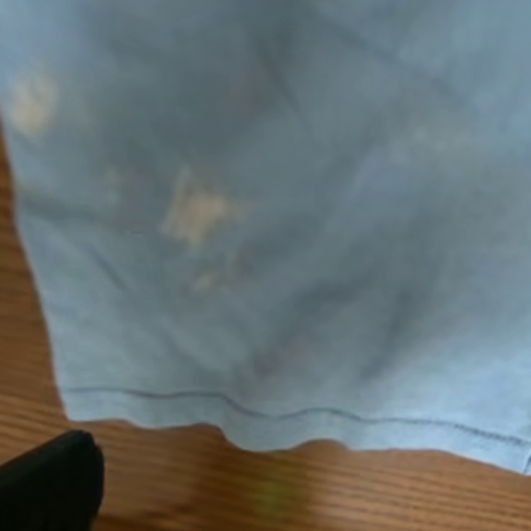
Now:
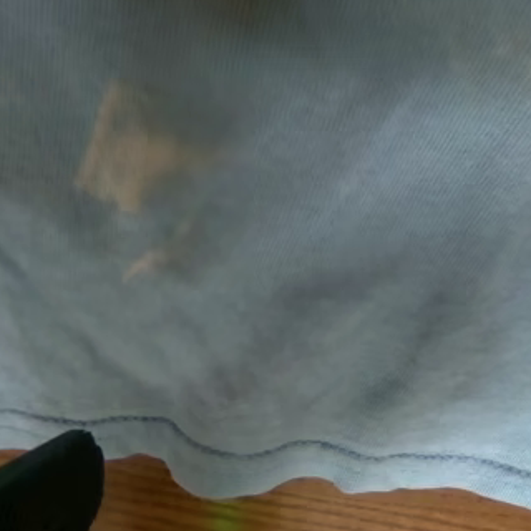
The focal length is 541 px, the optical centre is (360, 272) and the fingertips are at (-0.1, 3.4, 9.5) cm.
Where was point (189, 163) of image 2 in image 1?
[234, 212]
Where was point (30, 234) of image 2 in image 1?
[134, 264]
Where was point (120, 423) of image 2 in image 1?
[188, 397]
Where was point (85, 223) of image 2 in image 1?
[168, 254]
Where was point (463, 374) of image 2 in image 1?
[429, 354]
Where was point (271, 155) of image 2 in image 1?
[284, 205]
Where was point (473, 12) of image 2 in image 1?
[399, 115]
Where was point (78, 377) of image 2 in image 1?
[160, 362]
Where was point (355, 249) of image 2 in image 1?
[343, 265]
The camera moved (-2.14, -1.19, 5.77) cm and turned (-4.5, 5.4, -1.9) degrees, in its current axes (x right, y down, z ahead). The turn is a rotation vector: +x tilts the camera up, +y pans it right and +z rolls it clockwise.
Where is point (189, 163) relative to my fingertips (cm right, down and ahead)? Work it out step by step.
Match in image 1: (234, 212)
Lens distortion: small
Without the rotation = (234, 212) rotated by (4.5, -5.4, 1.9) degrees = (180, 161)
Shift in x = 180 - 189 = -9 px, too small to triangulate
Estimated depth: about 10.9 cm
Right of the camera = (x - centre x) * depth / focal length = (189 - 360) * 10.9 / 541 = -3.4 cm
Down from the camera = (y - centre y) * depth / focal length = (163 - 272) * 10.9 / 541 = -2.2 cm
Offset = (right, down, depth) - fingertips = (-3.4, -2.2, 10.9) - (-0.1, 3.4, 9.5) = (-3.3, -5.6, 1.4) cm
Between the fingers? no
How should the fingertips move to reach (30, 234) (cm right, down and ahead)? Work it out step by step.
Match in image 1: (134, 264)
Lens distortion: small
Without the rotation = (134, 264) rotated by (4.5, -5.4, 1.9) degrees = (71, 211)
Shift in x = 71 - 30 = 41 px
Pixels from centre = 71 - 360 = -289 px
Depth = (focal length * move right - pixels from centre * move ahead) / shift = (541 * (-2.14) - (-289) * 5.77) / 41 = (-1157.74 - (-1667.53)) / 41 = 509.79 / 41 = 12.4 cm
Right of the camera = (x - centre x) * depth / focal length = (30 - 360) * 12.4 / 541 = -7.6 cm
Down from the camera = (y - centre y) * depth / focal length = (234 - 272) * 12.4 / 541 = -0.9 cm
Offset = (right, down, depth) - fingertips = (-7.6, -0.9, 12.4) - (-0.1, 3.4, 9.5) = (-7.5, -4.3, 2.9) cm
Between the fingers? no
